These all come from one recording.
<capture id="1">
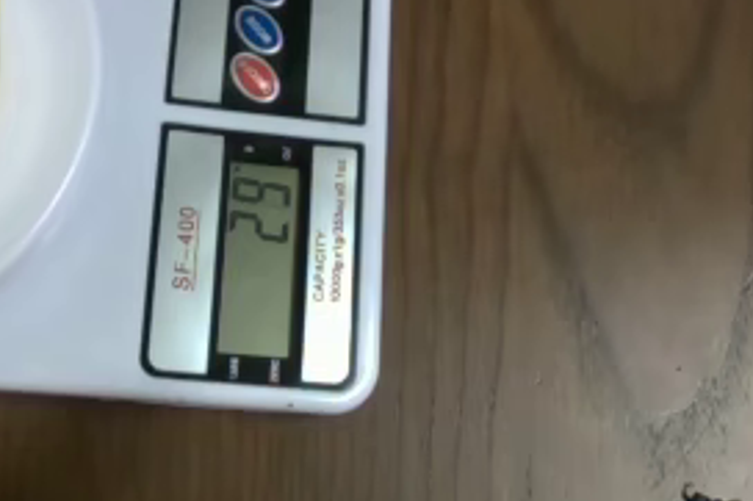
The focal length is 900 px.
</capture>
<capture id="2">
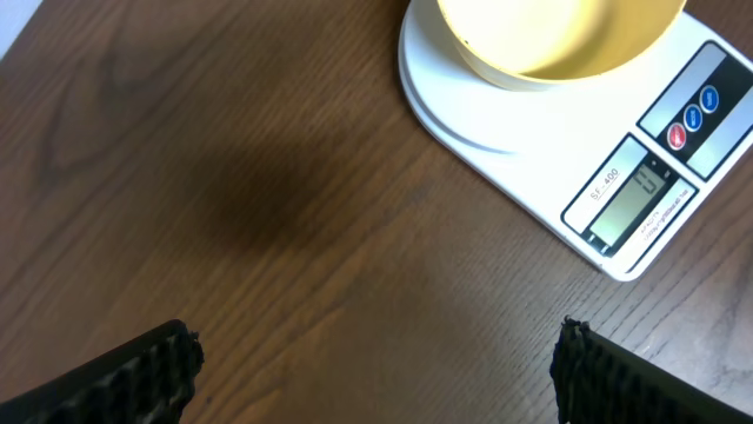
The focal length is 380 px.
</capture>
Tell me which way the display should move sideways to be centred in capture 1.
right

